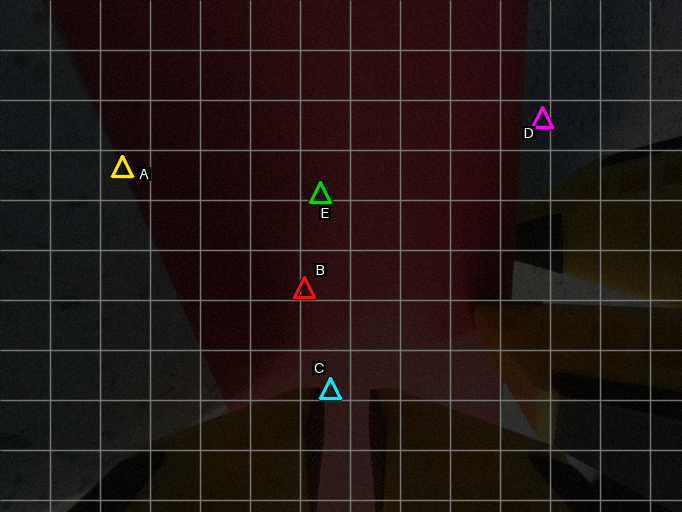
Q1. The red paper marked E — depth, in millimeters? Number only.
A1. 93

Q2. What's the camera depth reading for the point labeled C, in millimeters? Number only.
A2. 114

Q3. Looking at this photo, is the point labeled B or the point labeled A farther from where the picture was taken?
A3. point labeled B

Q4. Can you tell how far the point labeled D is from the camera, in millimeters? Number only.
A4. 140

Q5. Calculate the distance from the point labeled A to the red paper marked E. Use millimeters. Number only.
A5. 40

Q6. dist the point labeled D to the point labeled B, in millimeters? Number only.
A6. 103

